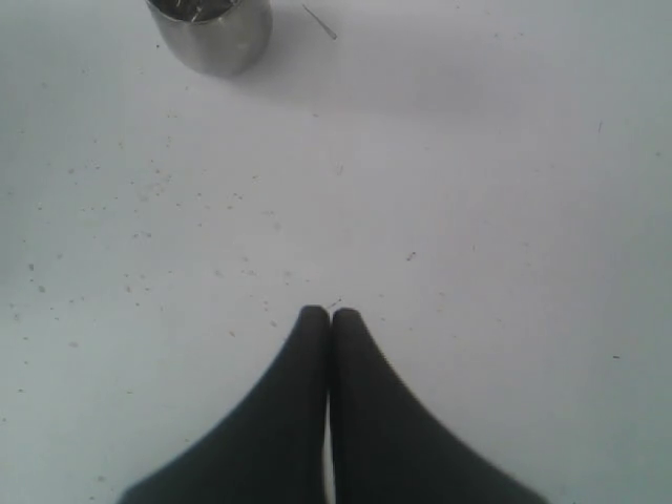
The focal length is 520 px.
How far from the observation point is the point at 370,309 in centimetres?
35.9

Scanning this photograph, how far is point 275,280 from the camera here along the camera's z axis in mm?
368

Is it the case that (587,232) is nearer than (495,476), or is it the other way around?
(495,476)

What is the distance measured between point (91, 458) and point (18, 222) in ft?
0.584

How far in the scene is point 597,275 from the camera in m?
0.355

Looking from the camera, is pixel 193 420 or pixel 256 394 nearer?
pixel 256 394

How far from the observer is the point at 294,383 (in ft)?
0.277

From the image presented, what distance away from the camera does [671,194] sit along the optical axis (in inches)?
14.40

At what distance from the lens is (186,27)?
0.325 meters

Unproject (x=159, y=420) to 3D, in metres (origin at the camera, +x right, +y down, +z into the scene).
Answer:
(-0.118, 0.126, 0.351)

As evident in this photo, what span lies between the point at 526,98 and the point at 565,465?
0.835ft

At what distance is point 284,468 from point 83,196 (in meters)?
0.378

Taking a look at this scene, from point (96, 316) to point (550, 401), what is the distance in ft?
1.030

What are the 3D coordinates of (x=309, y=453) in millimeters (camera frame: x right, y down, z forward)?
(-3, 28, 66)

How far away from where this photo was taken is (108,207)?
0.386 meters

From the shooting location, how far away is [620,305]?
1.148 feet

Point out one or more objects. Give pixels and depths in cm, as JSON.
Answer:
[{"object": "cup", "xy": [209, 32], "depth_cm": 33.2}]

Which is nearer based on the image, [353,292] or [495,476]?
[495,476]
